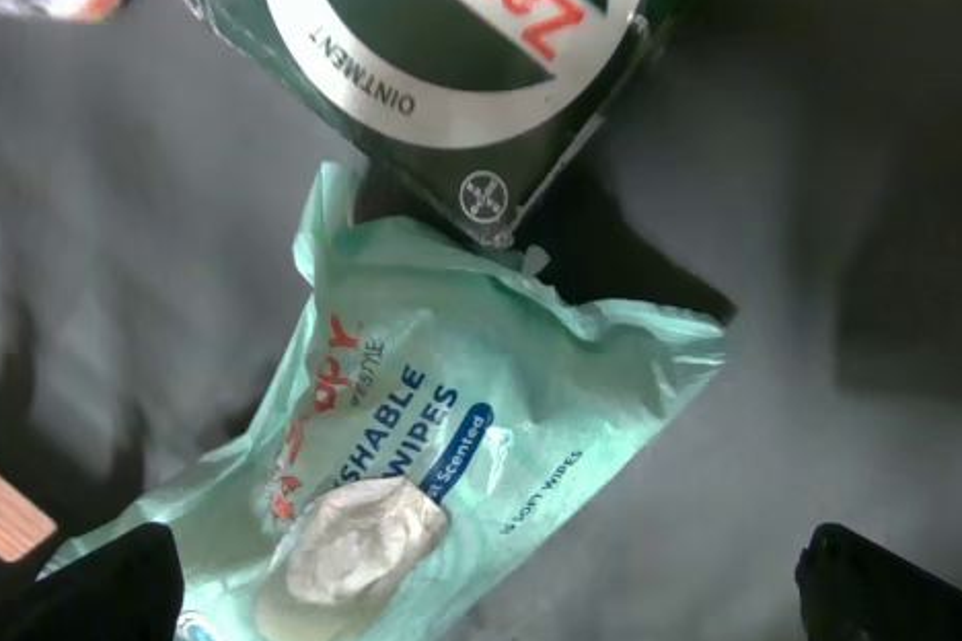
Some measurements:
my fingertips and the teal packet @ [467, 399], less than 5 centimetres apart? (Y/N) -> Y
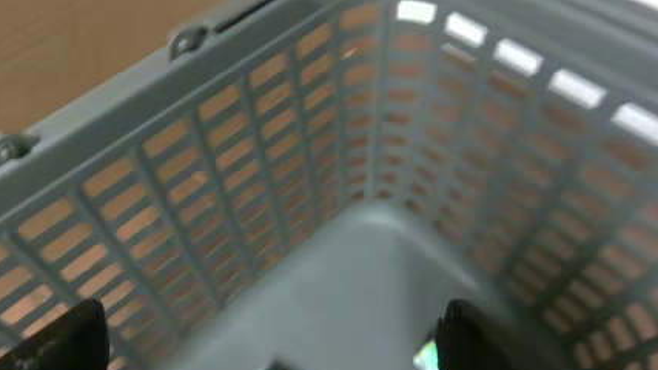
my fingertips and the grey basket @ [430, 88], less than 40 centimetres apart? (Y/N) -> Y
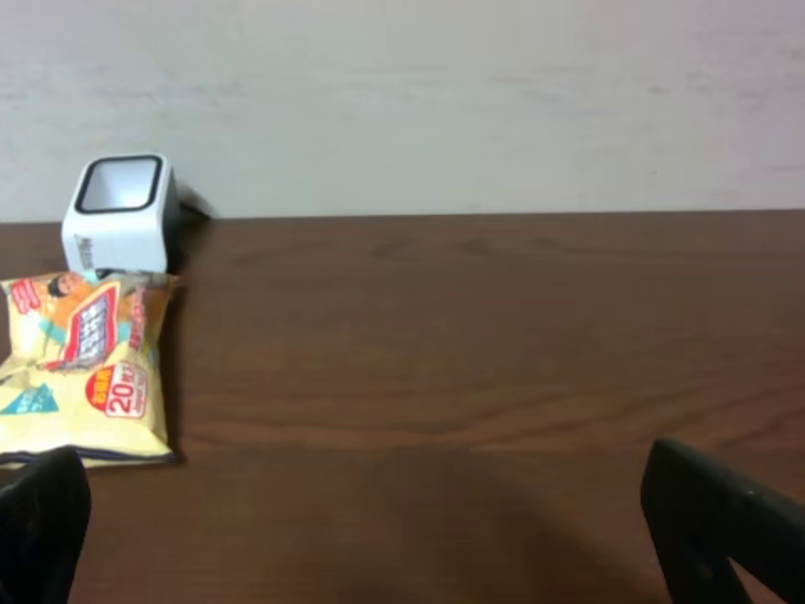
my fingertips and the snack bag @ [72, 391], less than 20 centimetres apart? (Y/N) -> N
